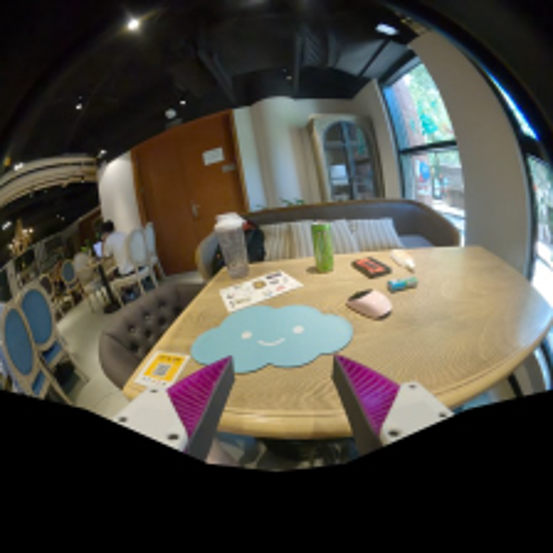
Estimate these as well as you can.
pixel of the mouse ... 371,307
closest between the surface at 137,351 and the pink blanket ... can't see any pink blanket
can see the cloud-shaped blue mat ... true
range to the surface at 139,181 (cm) ... 284.0
Euclidean the surface at 191,104–the surface at 248,203 (cm) ... 193.7
wooden tabletop position in the image ... 457,309
